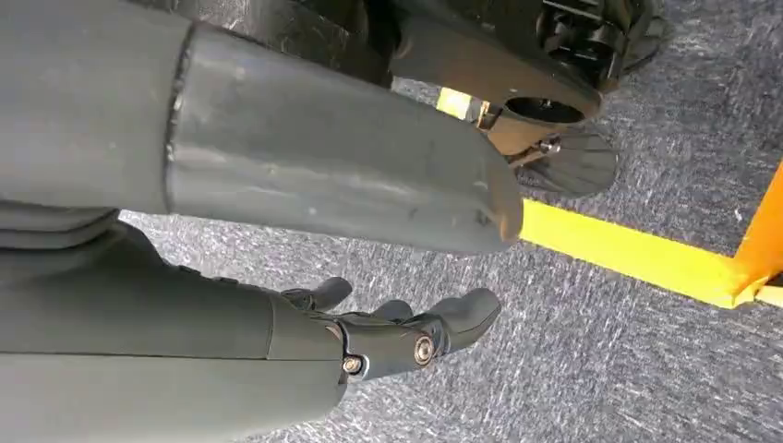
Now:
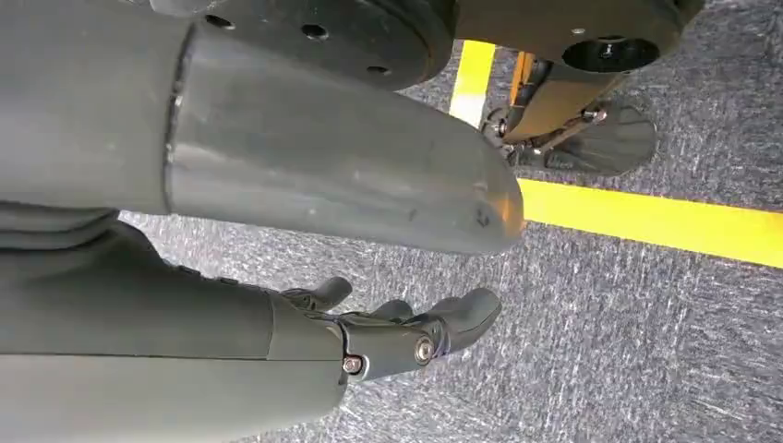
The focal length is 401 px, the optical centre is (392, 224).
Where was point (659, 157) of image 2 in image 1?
[618, 186]
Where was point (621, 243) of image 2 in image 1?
[573, 261]
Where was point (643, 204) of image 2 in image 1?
[597, 228]
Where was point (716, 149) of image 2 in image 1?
[667, 185]
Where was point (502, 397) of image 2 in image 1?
[449, 390]
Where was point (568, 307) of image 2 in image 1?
[518, 315]
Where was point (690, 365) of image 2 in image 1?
[616, 380]
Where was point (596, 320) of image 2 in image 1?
[541, 330]
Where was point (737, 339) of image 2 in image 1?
[660, 361]
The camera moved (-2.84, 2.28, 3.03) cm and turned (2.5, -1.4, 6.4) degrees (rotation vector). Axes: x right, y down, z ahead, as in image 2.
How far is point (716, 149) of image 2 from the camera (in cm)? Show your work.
Match in image 1: (667, 185)
Lens distortion: small
Corrected for the turn = (667, 185) rotated by (-2.5, 1.4, -6.4) degrees = (675, 171)
Shift in x = 675 - 716 = -41 px
Pixels from centre = 675 - 392 = 283 px
Depth = (focal length * move right - pixels from centre * move ahead) / shift = (401 * (-2.84) - 283 * 3.03) / (-41) = (-1138.84 - 857.49) / (-41) = -1996.33 / (-41) = 48.7 cm
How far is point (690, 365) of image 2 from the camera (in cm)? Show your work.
Match in image 1: (616, 380)
Lens distortion: small
Corrected for the turn = (616, 380) rotated by (-2.5, 1.4, -6.4) degrees = (651, 375)
Shift in x = 651 - 690 = -39 px
Pixels from centre = 651 - 392 = 259 px
Depth = (focal length * move right - pixels from centre * move ahead) / shift = (401 * (-2.84) - 259 * 3.03) / (-39) = (-1138.84 - 784.77) / (-39) = -1923.61 / (-39) = 49.3 cm
